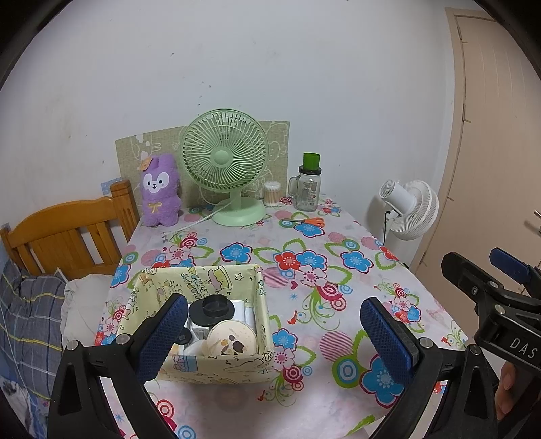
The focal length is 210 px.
**Find the distance between the point at x=363, y=341 and the camera. In centimetres, please.**
29.1 cm

**So how far is the point at x=284, y=136 from the point at x=390, y=125 (centimetres)?**
51.3 cm

**If I drew a straight line from the point at x=426, y=174 to the point at x=338, y=230, how long would it be (centimetres)?**
87.9 cm

**how far is it the point at x=263, y=293 to the point at x=371, y=107
In centimetres, please.**
83.2 cm

